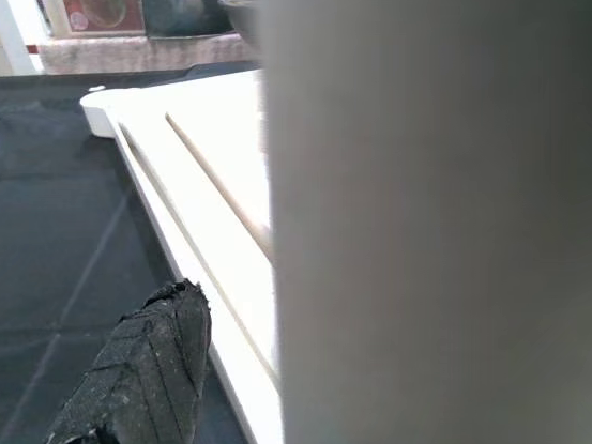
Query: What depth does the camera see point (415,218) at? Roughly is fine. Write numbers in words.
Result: four centimetres
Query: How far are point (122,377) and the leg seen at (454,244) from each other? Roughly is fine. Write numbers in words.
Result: five centimetres
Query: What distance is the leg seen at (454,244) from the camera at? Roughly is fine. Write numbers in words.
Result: four centimetres
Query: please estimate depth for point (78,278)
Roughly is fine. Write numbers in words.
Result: twenty-eight centimetres
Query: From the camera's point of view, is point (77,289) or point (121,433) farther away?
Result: point (77,289)
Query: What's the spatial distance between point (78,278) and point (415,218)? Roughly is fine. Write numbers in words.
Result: twenty-eight centimetres
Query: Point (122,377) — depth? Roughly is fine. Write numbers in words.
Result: seven centimetres
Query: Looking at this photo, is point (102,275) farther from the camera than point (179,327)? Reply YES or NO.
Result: YES
